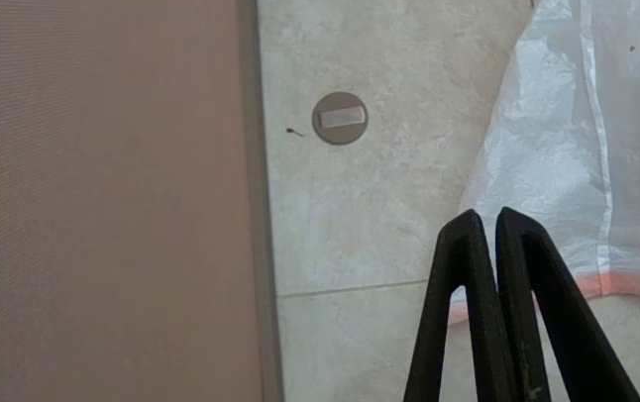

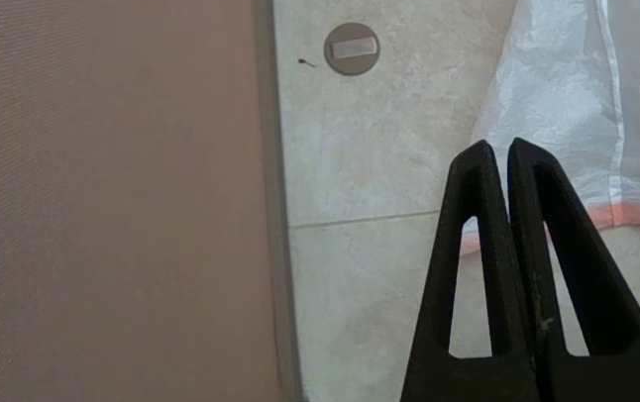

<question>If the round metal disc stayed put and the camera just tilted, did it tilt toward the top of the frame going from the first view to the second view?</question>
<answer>no</answer>
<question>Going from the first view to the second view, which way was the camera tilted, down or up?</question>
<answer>down</answer>
